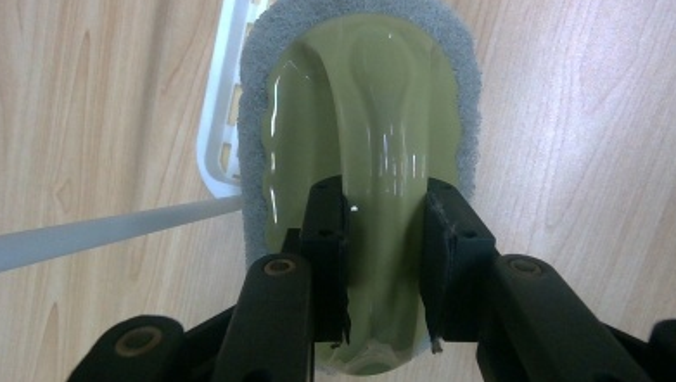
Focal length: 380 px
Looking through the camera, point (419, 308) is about 9.9 centimetres away.
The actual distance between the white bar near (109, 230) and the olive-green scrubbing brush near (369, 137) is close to 7.3 centimetres.
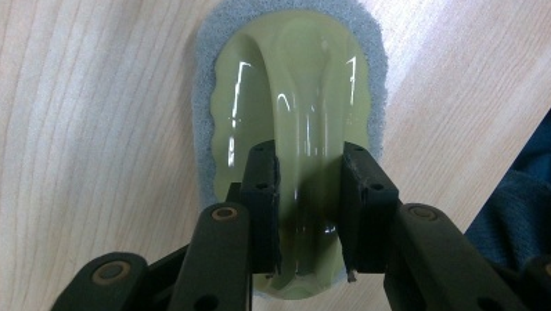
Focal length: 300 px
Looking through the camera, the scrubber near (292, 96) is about 9.2 centimetres away.
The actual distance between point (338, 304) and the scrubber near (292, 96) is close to 13.7 centimetres.
